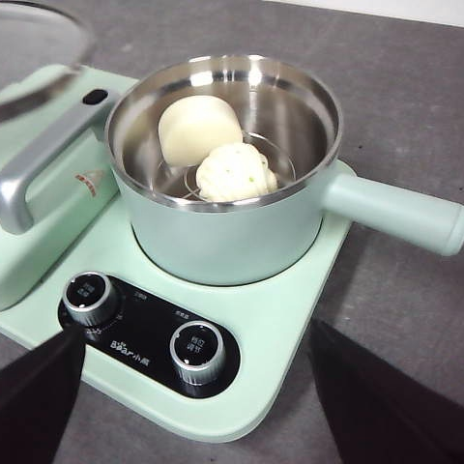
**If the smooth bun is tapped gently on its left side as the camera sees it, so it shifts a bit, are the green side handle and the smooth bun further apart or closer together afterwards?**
Closer together.

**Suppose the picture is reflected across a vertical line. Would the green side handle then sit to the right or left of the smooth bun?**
Left.

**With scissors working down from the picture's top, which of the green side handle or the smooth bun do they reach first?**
The smooth bun.

